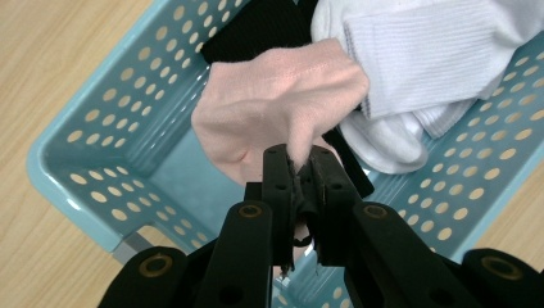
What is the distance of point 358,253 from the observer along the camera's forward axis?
71 mm

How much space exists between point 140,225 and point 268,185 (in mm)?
113

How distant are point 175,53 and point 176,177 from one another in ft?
0.312

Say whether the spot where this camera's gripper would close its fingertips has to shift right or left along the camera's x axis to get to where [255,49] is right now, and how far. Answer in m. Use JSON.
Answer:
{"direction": "left", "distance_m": 0.021}

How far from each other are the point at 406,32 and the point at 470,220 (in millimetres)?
131

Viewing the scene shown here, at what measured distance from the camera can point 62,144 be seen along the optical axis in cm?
14.9

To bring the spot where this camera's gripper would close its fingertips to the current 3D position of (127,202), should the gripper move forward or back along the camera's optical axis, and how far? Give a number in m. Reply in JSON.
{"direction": "forward", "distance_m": 0.059}

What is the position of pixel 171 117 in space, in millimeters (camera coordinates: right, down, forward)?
(-78, -28, 219)

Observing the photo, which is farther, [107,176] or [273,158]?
[107,176]

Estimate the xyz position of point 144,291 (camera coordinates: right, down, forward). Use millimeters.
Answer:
(-23, 25, 51)

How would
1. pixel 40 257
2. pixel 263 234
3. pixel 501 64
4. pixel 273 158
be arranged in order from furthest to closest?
1. pixel 40 257
2. pixel 501 64
3. pixel 273 158
4. pixel 263 234

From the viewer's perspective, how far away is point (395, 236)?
0.062 metres

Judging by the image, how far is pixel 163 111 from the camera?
216 millimetres

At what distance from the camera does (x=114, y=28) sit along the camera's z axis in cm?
22.3

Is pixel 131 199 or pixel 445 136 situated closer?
pixel 131 199

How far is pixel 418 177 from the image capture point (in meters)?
0.218

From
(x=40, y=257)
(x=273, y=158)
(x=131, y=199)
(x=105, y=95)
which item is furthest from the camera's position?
(x=40, y=257)

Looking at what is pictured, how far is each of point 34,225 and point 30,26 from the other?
15.9 centimetres

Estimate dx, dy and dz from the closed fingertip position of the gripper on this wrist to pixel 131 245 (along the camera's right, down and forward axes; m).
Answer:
(-0.082, 0.041, 0.030)

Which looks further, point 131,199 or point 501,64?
point 501,64

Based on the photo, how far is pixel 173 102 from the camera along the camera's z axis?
21.7cm

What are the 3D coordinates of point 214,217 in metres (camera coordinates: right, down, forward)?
(-0.045, 0.051, 0.223)

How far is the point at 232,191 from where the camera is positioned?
8.80 inches

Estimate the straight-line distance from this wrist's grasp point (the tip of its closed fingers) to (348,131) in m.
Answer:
0.120

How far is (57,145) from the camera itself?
146 millimetres

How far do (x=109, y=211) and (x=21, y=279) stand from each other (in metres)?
0.147
